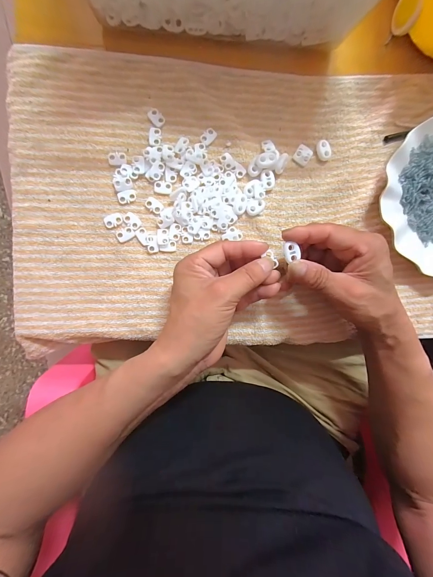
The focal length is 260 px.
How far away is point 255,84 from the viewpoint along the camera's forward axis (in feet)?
0.923

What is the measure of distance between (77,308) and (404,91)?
1.462ft

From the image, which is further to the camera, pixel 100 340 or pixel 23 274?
pixel 100 340

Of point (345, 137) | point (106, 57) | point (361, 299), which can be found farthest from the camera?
point (345, 137)

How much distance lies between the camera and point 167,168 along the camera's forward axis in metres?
0.274

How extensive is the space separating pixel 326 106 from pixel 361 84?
0.162 ft

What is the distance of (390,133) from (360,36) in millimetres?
123

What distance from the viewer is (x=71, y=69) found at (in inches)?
10.19

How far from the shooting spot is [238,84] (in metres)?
0.279

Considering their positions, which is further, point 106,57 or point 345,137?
point 345,137

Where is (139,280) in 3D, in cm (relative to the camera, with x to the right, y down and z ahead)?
(-8.4, -0.9, 28.2)

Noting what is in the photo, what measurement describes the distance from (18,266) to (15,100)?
165 millimetres

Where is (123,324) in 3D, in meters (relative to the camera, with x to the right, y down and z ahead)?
(-0.102, 0.040, 0.282)

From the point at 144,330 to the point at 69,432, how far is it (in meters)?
0.111

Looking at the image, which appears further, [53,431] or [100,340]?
[100,340]

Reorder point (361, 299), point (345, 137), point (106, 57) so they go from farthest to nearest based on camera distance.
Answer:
point (345, 137) → point (106, 57) → point (361, 299)

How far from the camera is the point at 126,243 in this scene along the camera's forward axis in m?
0.277

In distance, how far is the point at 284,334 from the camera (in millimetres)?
304

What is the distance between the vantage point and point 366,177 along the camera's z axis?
307 mm

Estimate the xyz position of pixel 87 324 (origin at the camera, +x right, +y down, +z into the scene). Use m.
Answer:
(-0.139, 0.039, 0.278)

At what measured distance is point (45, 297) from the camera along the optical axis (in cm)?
27.2

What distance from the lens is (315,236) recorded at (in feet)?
0.766

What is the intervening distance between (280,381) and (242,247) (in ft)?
0.759
